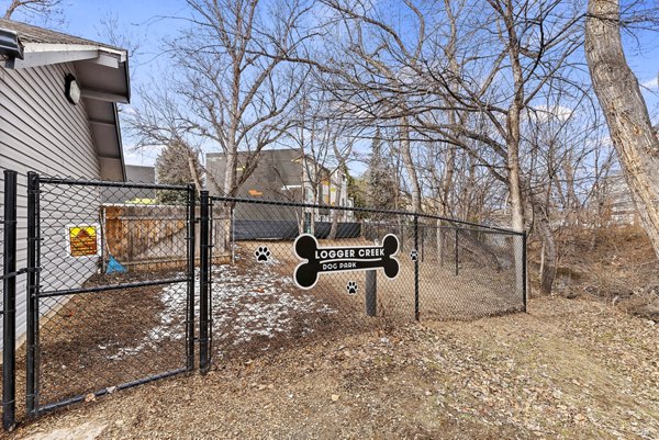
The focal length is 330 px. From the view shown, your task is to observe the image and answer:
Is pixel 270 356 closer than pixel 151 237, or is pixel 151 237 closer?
pixel 270 356

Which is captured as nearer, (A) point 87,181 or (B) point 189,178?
(A) point 87,181

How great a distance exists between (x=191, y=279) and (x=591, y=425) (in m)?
3.08

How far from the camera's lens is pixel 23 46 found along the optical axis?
9.36 ft

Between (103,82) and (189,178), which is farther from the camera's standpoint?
(189,178)

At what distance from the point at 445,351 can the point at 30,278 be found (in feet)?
11.4

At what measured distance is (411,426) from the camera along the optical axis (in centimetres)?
216

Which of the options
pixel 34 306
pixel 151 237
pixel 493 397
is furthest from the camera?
pixel 151 237

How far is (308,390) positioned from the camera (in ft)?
8.30

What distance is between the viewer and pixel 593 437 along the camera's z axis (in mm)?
2176

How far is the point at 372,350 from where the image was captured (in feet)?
10.7

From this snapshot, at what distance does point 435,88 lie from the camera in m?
5.56

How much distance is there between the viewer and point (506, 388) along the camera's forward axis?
275cm

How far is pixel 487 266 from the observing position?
9.30 m

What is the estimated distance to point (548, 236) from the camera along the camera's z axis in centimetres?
698

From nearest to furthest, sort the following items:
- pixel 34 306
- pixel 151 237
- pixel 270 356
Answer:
pixel 34 306, pixel 270 356, pixel 151 237

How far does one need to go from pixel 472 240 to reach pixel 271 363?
7.72 metres

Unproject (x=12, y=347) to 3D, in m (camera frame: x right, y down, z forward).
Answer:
(-1.95, 0.78, 2.01)

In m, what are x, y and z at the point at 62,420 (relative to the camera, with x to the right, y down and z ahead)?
(-1.69, 1.27, 2.06)

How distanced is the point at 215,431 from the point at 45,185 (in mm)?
5180

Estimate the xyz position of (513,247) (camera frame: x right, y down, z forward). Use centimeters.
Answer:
(357, 53, 634)

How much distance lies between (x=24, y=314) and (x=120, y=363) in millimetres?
1924

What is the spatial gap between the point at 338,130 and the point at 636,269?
7.34 metres
